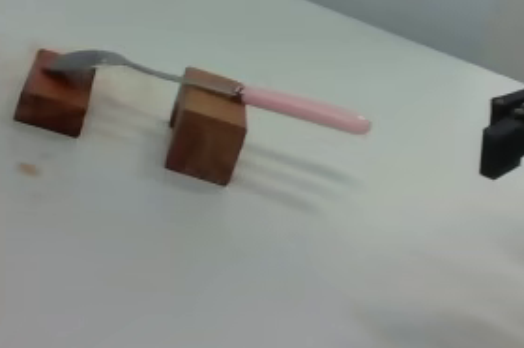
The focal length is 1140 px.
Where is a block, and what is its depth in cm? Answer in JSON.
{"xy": [55, 101], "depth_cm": 49.5}
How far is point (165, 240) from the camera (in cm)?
43.8
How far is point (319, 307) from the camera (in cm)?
42.5
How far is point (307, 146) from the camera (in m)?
0.58
